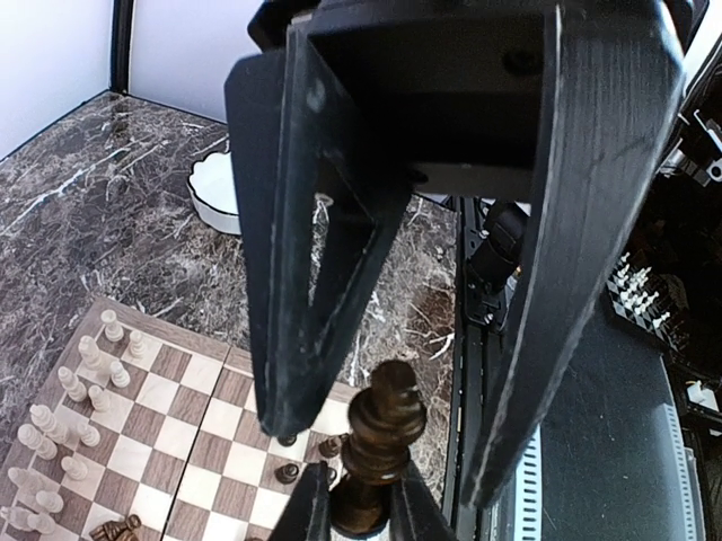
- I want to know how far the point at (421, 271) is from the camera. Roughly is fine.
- The depth of the point at (421, 271) is 52cm.
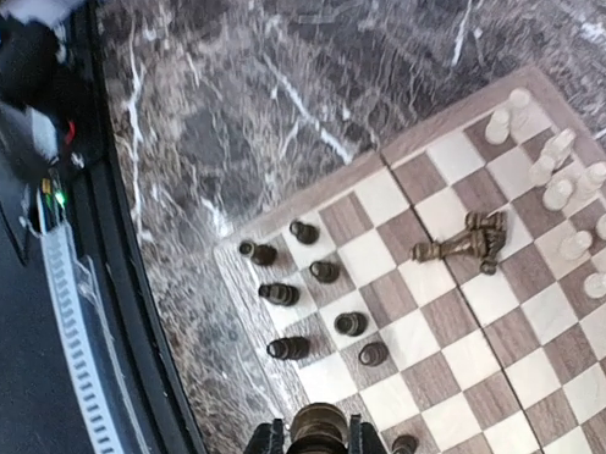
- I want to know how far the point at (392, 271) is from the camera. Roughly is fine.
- The depth of the point at (392, 271) is 27cm.
